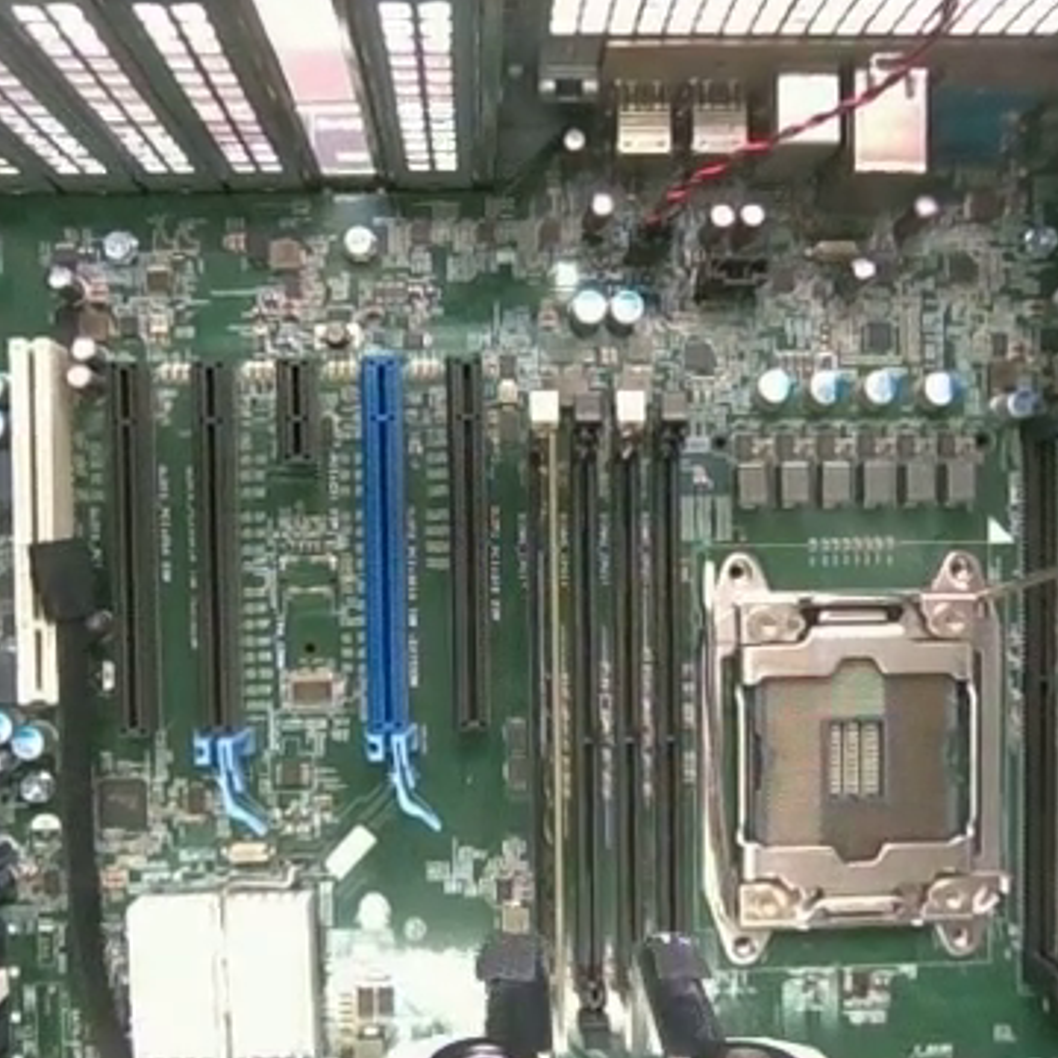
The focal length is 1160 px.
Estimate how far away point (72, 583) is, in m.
0.27
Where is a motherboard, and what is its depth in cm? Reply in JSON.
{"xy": [568, 536], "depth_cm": 28.8}
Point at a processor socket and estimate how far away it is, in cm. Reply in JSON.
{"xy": [850, 739], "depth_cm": 29.2}
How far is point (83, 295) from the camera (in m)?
0.28
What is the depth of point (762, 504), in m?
0.29
